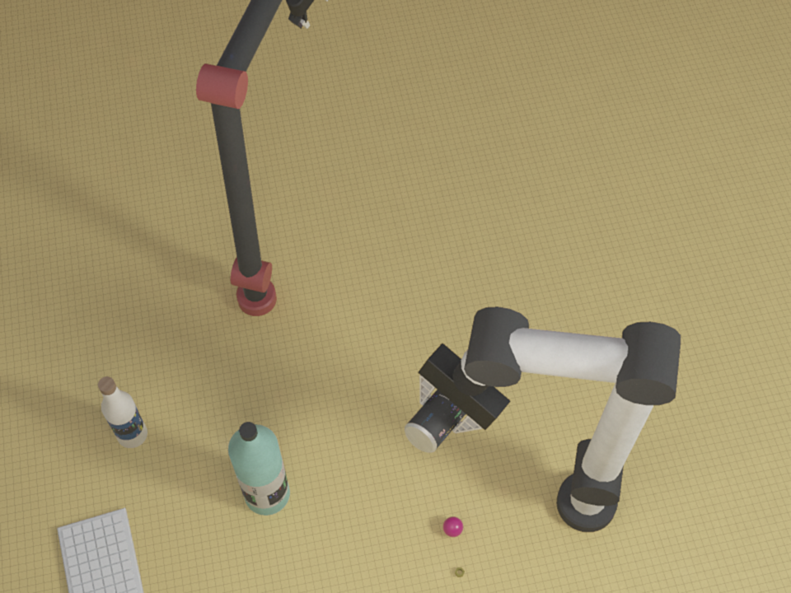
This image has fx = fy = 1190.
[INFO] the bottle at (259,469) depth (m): 2.05
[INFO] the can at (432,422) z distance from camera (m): 1.99
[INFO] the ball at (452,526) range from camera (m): 2.20
